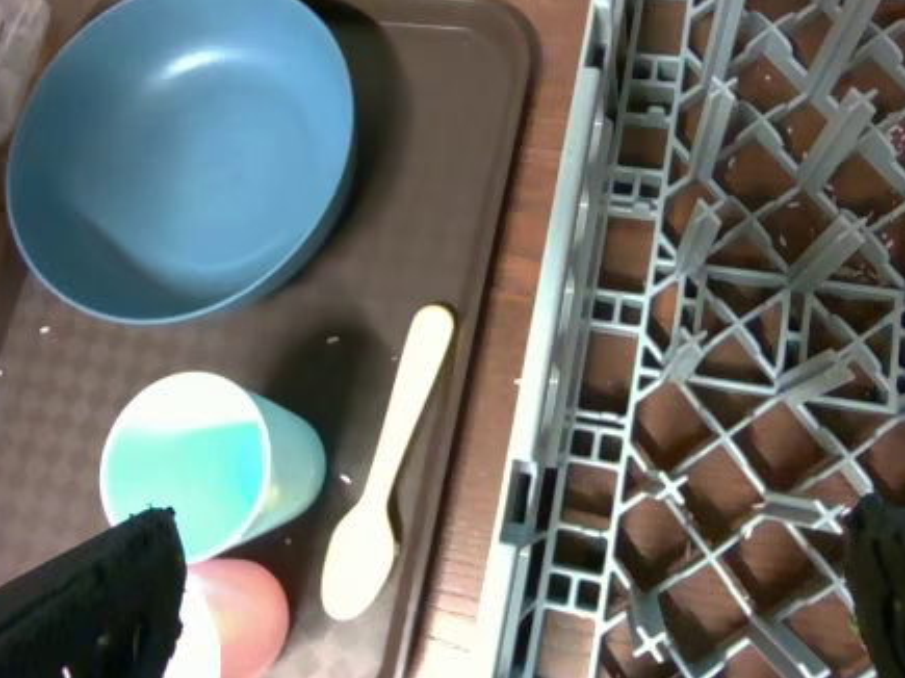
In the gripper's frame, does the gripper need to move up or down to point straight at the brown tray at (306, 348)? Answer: down
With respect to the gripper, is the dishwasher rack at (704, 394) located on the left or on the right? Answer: right
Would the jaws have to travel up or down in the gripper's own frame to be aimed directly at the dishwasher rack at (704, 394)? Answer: down
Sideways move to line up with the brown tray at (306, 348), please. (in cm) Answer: left 10.8 cm
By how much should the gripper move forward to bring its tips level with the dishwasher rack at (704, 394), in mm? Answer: 210 mm
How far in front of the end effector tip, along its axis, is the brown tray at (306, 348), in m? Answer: 0.255 m
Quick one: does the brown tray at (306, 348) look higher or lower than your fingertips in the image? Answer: higher
